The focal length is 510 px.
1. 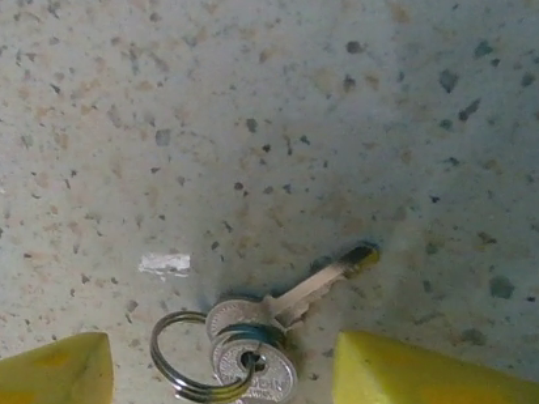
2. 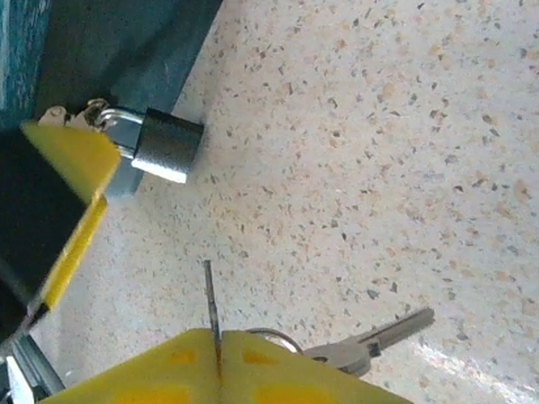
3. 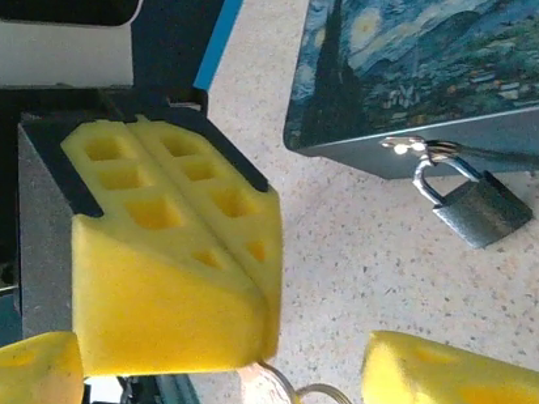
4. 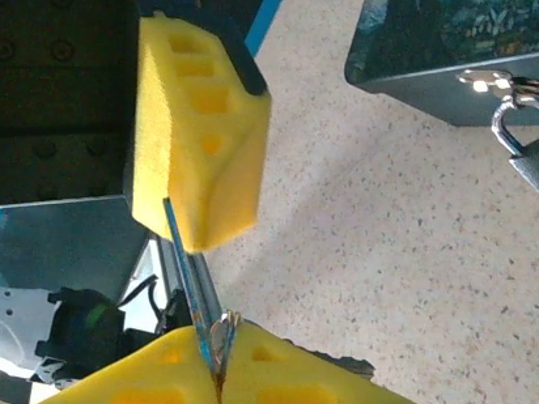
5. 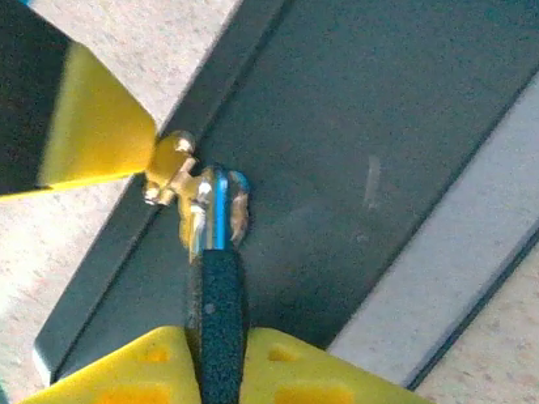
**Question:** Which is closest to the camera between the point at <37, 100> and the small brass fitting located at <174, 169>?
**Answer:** point at <37, 100>

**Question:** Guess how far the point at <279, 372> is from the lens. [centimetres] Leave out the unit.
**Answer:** 7.6

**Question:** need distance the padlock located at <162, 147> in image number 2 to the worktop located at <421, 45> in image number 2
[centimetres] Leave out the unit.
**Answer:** 12.4

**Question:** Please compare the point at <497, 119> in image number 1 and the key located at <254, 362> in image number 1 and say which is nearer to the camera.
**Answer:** point at <497, 119> in image number 1

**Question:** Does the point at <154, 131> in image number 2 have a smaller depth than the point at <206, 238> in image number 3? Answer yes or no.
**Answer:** No

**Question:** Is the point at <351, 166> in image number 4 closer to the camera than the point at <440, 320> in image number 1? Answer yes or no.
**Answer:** No

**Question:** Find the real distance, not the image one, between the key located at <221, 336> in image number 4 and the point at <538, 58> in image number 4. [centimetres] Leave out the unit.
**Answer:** 15.0

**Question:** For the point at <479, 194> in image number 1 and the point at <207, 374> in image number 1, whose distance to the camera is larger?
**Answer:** point at <207, 374> in image number 1

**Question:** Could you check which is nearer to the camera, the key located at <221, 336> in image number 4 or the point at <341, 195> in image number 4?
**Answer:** key located at <221, 336> in image number 4

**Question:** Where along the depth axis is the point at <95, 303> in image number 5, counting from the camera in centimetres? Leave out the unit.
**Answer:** 15.2

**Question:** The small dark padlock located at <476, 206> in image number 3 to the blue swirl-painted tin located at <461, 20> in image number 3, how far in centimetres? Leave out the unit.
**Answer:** 8.4

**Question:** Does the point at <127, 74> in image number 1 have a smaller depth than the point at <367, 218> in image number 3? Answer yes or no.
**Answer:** Yes

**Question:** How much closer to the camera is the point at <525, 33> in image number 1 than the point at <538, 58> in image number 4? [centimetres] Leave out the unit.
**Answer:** 10.5

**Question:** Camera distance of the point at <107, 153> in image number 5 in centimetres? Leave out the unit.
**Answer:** 12.4

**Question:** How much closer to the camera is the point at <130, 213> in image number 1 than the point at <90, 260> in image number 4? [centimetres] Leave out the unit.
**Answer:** 69.6

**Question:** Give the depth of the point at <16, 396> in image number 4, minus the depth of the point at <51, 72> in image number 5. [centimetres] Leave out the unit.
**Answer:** 306.3

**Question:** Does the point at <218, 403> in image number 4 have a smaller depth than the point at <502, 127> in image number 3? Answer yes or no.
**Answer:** Yes

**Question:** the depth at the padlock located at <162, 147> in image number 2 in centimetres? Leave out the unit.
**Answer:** 22.9

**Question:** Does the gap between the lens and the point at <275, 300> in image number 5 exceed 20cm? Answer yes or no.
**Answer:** No

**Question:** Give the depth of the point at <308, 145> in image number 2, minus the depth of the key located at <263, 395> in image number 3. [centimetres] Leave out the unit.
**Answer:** 9.1

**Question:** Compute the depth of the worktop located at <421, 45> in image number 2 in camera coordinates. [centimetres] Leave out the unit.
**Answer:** 14.7

